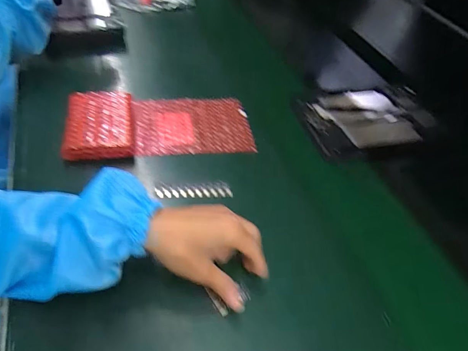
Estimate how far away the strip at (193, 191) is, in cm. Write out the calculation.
Edge pixels: (154, 193), (232, 190)
Actual size ≈ 10.3 cm
Size in the image = √((232 - 154)² + (193 - 190)²) = 78 px
Focal length ≈ 310 px
Distance from the camera = focal length × actual size / size in the image = 310 × 10.3 / 78 = 40.9 cm
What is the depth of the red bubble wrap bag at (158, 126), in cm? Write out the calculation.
Edge pixels: (63, 130), (249, 123)
Actual size ≈ 28.0 cm
Size in the image = √((249 - 63)² + (130 - 123)²) = 186 px
Distance from the camera = focal length × actual size / size in the image = 310 × 28.0 / 186 = 46.7 cm
